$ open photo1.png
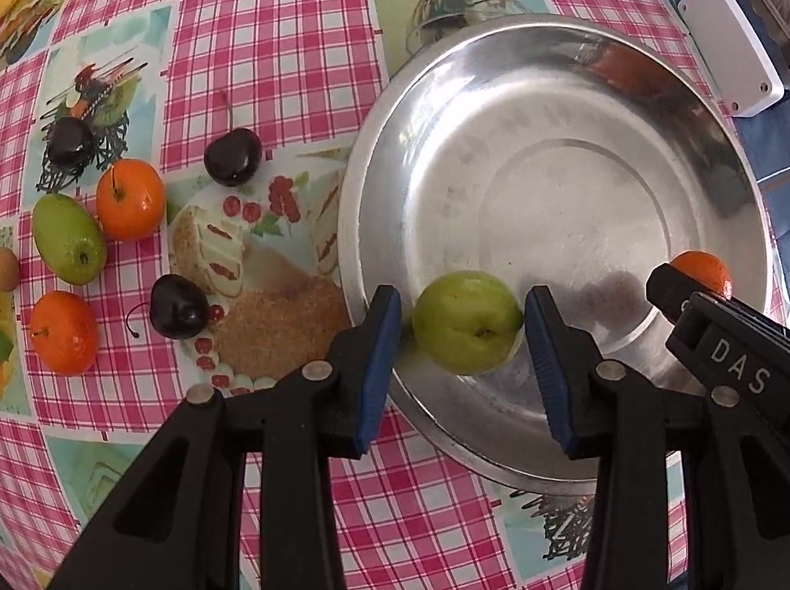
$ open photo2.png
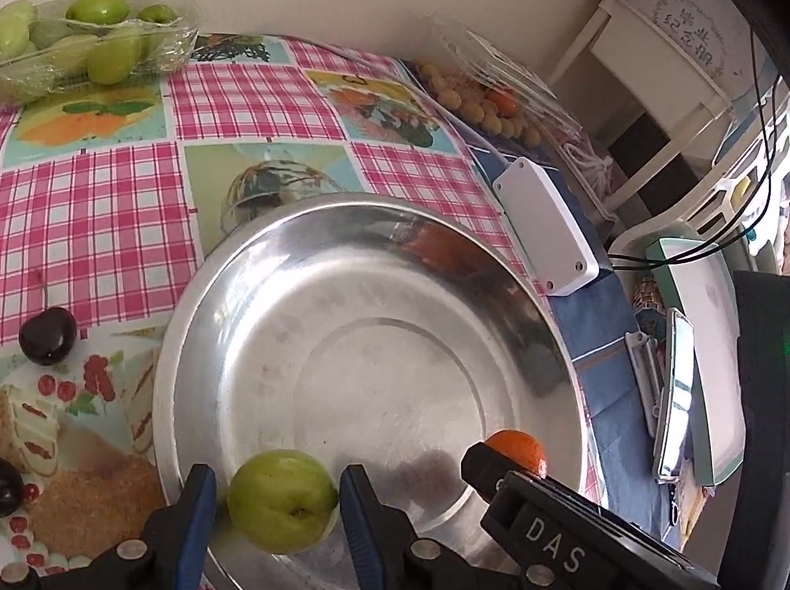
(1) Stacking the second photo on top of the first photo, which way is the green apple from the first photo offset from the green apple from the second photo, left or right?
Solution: Right.
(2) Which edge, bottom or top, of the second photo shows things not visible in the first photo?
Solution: Top.
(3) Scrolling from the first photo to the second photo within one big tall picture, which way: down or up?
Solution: Up.
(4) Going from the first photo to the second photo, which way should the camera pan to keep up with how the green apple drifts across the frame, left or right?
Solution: Left.
